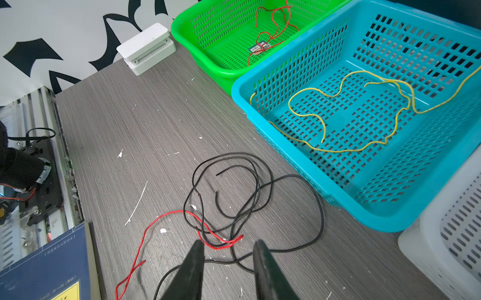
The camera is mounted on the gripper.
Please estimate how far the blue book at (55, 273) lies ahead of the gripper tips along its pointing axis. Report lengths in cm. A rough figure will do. 9 cm
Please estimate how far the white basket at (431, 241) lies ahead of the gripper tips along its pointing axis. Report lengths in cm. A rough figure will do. 4 cm
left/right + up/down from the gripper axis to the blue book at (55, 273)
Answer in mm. Left by 271 mm; down by 184 mm
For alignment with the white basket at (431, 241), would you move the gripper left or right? Right
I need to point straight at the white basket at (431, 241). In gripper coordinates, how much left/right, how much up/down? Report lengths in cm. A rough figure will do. Right by 18 cm; down by 5 cm
